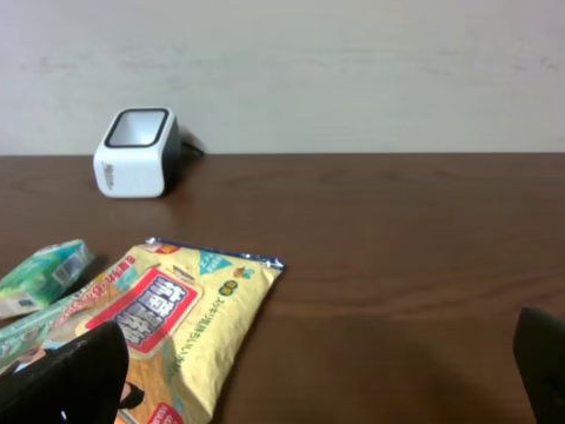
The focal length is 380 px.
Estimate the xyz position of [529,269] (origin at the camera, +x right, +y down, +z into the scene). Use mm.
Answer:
(237, 55, 348)

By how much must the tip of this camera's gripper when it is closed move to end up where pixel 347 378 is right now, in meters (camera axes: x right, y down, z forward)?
(0.040, 0.084, 0.173)

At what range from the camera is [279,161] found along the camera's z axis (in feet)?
1.94

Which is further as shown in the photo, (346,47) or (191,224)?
(346,47)

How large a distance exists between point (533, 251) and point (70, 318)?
1.336ft

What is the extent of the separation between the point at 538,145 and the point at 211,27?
20.63 inches

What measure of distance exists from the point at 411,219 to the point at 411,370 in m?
0.20

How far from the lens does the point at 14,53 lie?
581 mm

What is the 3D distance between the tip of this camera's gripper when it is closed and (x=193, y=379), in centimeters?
17.2

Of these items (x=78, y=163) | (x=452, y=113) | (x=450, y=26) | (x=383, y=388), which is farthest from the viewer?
(x=78, y=163)

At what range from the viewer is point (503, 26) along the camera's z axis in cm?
49.2

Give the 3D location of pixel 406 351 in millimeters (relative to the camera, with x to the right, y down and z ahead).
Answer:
(94, 106, 283)

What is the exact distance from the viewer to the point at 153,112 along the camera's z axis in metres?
0.54

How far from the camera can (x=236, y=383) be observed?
27.2 cm

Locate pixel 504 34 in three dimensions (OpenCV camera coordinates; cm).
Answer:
(30.4, -24.3, 49.7)

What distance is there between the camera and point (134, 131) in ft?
1.72

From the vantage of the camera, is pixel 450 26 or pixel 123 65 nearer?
pixel 450 26

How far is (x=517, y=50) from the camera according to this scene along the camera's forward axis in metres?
0.50

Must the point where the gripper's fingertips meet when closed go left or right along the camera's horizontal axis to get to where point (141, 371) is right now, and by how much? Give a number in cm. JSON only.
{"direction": "left", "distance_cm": 8.6}

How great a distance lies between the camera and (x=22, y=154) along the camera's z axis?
668 millimetres

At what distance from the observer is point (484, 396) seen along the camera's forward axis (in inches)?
9.72

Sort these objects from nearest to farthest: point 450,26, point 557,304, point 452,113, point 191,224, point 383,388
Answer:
point 383,388, point 557,304, point 191,224, point 450,26, point 452,113

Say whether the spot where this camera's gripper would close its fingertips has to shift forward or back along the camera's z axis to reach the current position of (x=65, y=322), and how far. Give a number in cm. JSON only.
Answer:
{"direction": "forward", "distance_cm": 14.5}

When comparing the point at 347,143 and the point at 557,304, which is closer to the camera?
the point at 557,304

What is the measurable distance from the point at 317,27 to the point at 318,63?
0.05 m

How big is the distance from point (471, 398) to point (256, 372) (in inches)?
5.88

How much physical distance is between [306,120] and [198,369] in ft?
1.40
